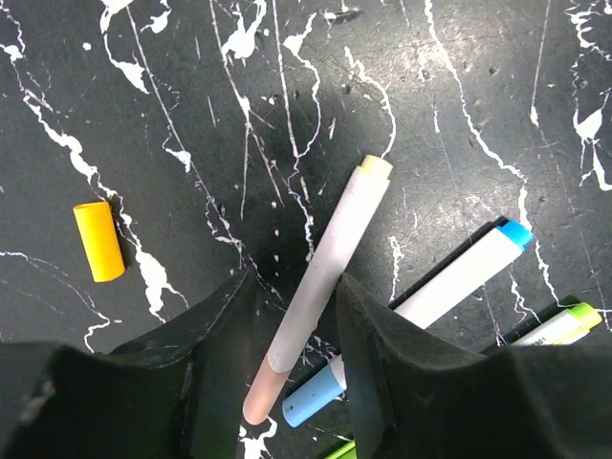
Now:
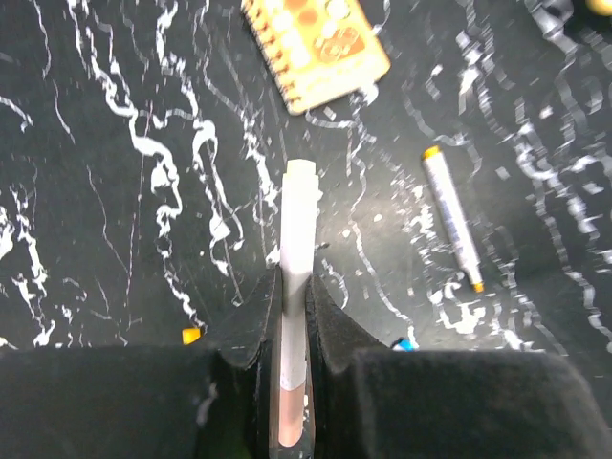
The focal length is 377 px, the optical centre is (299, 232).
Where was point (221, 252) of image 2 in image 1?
[126, 43]
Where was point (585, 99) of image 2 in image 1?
out of view
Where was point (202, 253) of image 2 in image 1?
[87, 47]
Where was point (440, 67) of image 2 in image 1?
out of view
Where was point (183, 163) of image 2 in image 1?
out of view
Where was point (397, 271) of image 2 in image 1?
[510, 68]
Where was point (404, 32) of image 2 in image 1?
out of view
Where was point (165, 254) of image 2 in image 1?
[14, 53]
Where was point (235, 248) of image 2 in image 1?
[155, 30]
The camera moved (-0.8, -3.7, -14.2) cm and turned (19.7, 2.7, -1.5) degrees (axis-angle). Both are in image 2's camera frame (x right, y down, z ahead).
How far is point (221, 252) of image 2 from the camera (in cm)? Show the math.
Match in image 1: (126, 43)
Lens distortion: small
With the camera's turn undone = (126, 43) rotated by (-19.7, -2.7, 1.5) degrees = (126, 180)
Shift in x = 126 - 221 = -95 px
Pixels from centre = 126 - 299 = -173 px
Depth = (focal length * move right - pixels from centre * move ahead) / shift = (377 * (-0.8) - (-173) * (-14.2)) / (-95) = (-301.6 - 2456.6) / (-95) = -2758.2 / (-95) = 29.0 cm
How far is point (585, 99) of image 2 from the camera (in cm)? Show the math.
Match in image 1: out of view, so can't triangulate
Estimated depth ~ 28.8 cm
